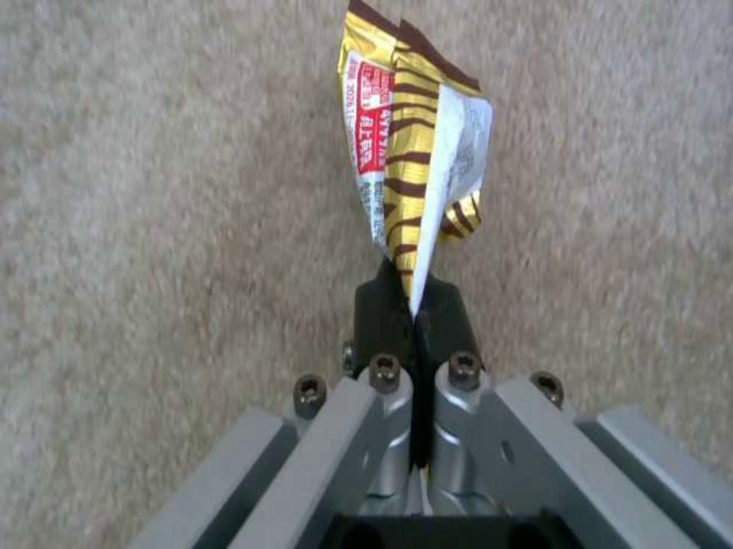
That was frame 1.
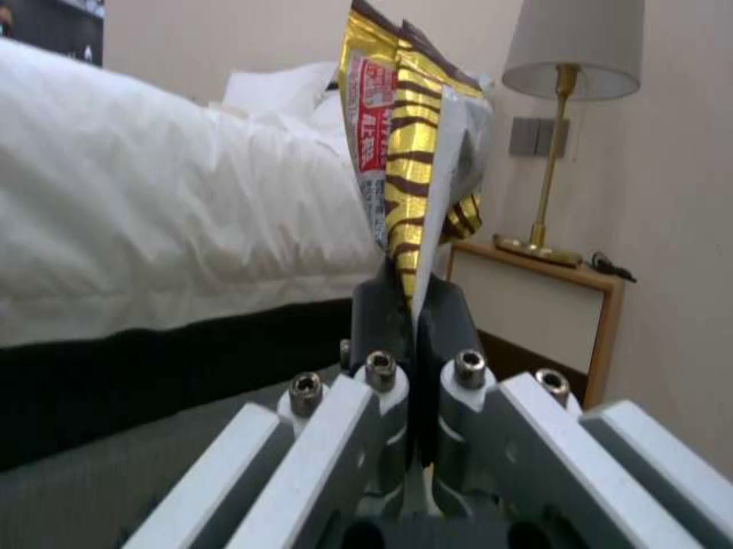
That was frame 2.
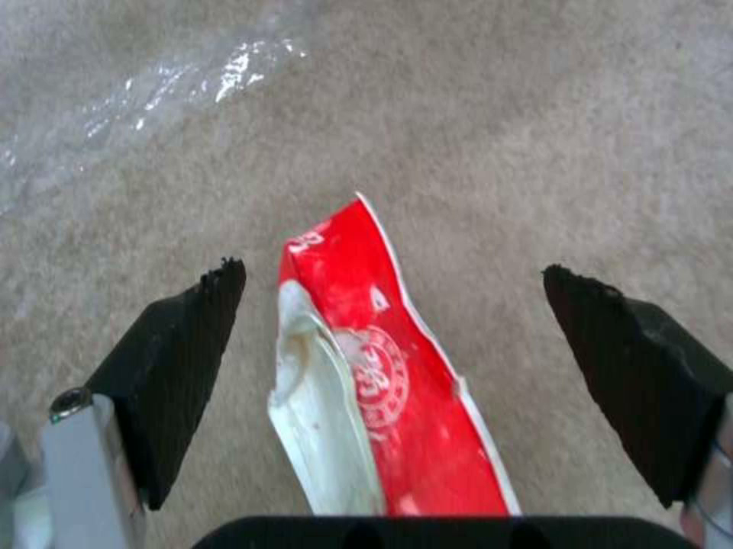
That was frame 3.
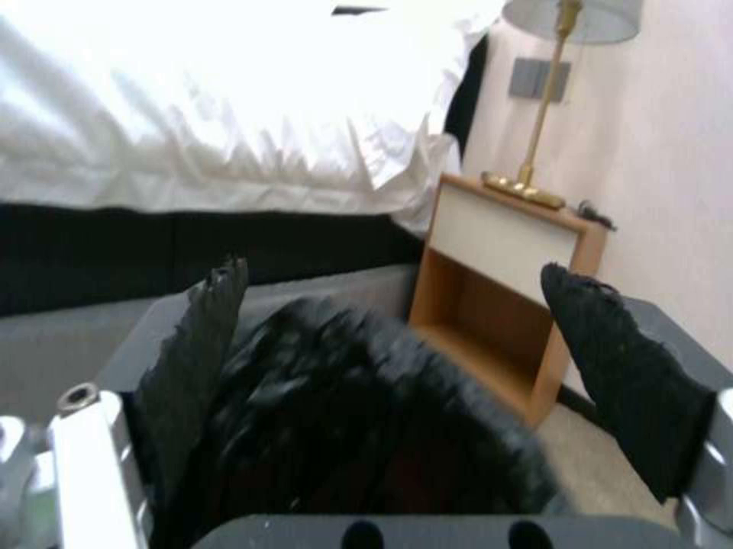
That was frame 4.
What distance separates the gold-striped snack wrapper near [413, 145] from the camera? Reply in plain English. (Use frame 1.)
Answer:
The camera is 4.5 in from the gold-striped snack wrapper near [413, 145].
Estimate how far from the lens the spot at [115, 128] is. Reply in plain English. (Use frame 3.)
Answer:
Somewhere near 10.7 in.
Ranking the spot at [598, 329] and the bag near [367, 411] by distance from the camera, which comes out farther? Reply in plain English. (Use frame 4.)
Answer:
The farther one is the bag near [367, 411].
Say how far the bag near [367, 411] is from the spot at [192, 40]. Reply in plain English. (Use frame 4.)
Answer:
Close to 20.7 in.
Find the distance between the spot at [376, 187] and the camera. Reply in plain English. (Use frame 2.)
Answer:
Looks like 4.8 in.
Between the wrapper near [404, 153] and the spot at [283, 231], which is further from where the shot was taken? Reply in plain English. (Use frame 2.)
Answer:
Looks like the spot at [283, 231].
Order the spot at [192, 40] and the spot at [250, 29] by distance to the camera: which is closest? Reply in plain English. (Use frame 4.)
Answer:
The spot at [192, 40] is nearer.
